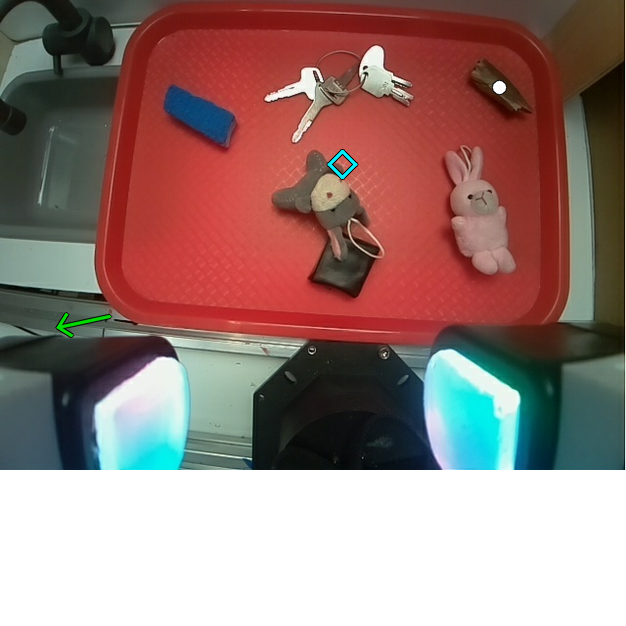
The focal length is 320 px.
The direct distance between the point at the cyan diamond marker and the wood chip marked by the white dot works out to 14.8 centimeters.
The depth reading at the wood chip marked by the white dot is 25.9 centimeters.
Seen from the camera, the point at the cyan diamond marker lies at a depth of 26.6 centimeters.
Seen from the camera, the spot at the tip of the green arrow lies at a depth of 28.4 centimeters.
